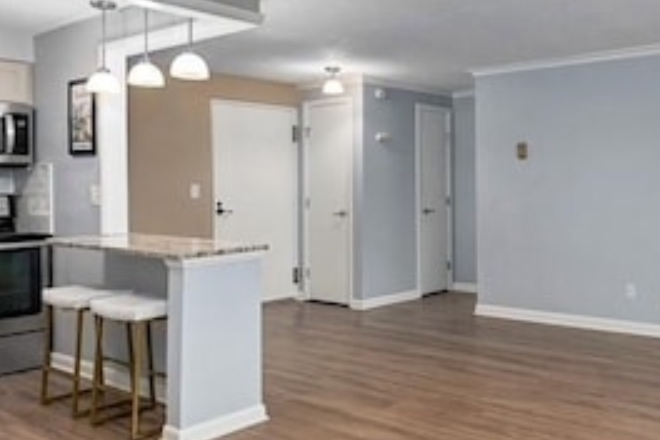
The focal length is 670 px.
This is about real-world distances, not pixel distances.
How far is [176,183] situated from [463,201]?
10.1ft

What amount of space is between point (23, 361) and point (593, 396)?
385 centimetres

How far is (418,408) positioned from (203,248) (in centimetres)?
144

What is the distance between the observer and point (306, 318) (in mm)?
6621

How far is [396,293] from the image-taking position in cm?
732

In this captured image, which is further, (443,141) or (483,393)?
(443,141)

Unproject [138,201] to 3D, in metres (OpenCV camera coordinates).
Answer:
(-1.54, -0.19, 6.49)

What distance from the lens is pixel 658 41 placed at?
4699 millimetres

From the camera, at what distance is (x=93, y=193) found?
16.2ft

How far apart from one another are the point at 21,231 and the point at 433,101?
415 centimetres

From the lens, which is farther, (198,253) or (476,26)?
(476,26)

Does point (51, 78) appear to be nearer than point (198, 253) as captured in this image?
No

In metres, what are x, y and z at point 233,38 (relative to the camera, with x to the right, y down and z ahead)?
(-0.64, -1.36, 5.28)

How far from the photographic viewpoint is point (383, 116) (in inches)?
284

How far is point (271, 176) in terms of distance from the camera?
297 inches

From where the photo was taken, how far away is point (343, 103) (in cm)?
717

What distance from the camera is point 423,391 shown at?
4119 millimetres

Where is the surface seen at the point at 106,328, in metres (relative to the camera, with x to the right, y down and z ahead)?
(-1.29, 0.66, 4.74)

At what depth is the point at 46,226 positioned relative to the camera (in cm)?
550

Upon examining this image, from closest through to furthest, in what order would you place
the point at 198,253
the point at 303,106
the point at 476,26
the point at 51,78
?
the point at 198,253, the point at 476,26, the point at 51,78, the point at 303,106

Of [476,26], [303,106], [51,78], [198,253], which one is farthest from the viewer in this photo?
[303,106]

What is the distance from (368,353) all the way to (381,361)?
25 centimetres

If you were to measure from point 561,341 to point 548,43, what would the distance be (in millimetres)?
2396
